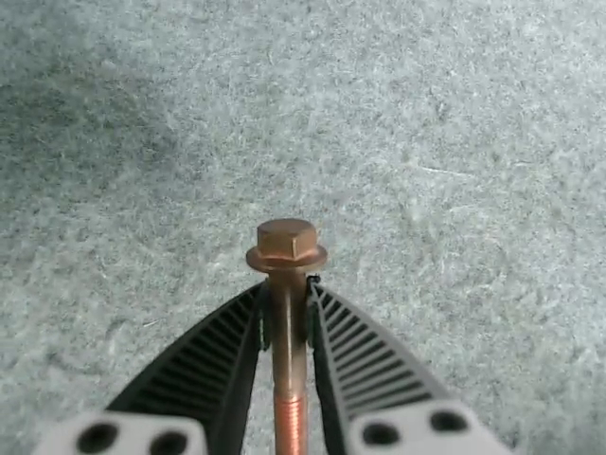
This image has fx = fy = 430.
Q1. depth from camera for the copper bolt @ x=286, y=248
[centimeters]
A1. 12.0

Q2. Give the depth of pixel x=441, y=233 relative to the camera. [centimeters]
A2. 24.9

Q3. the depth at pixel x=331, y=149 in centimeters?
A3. 24.0

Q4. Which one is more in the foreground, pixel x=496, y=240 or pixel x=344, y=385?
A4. pixel x=344, y=385

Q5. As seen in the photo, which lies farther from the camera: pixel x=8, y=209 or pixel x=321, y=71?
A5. pixel x=321, y=71

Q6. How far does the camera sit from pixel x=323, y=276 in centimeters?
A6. 22.8

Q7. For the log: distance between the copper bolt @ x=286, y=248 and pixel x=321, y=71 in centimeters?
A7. 15.8

